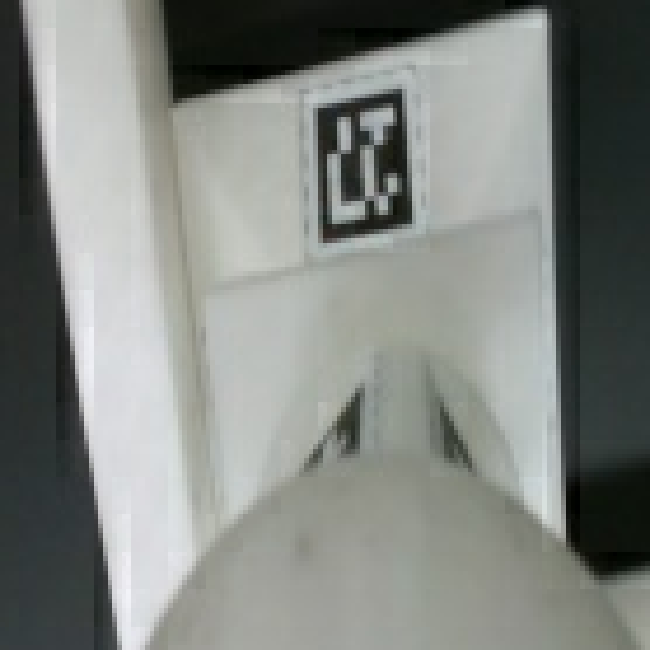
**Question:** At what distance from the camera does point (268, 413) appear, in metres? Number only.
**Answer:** 0.126

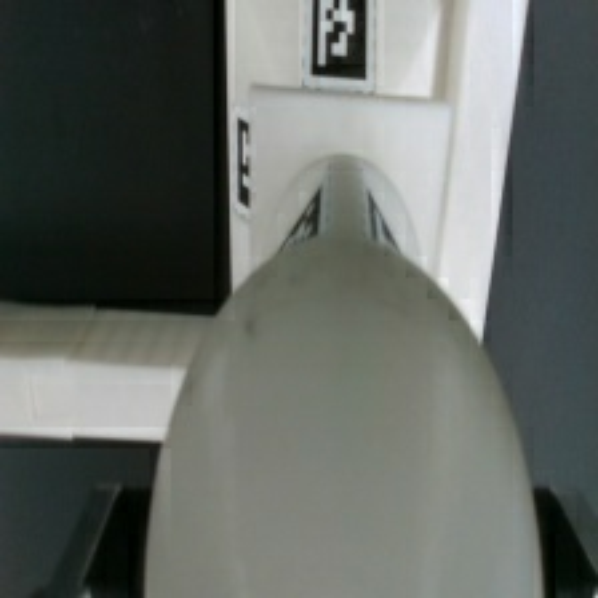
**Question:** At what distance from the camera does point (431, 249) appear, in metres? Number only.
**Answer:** 0.130

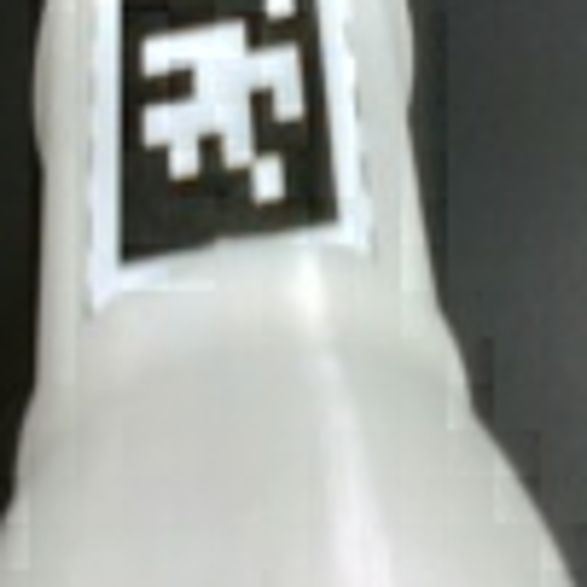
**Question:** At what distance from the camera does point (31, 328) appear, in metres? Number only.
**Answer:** 0.124

